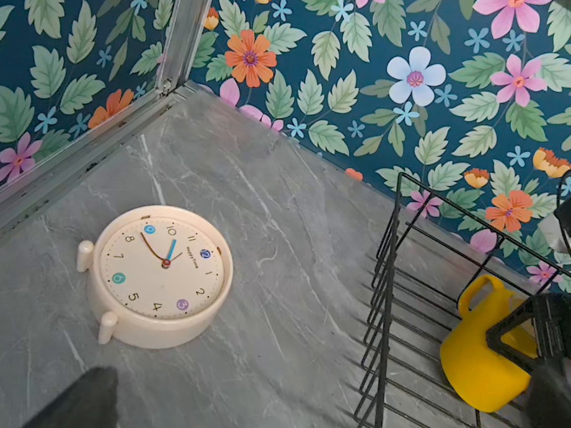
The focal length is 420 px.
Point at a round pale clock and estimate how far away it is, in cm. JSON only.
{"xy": [158, 259], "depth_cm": 38.7}
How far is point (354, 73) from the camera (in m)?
0.66
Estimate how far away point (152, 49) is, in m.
0.65
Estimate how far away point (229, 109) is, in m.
0.67
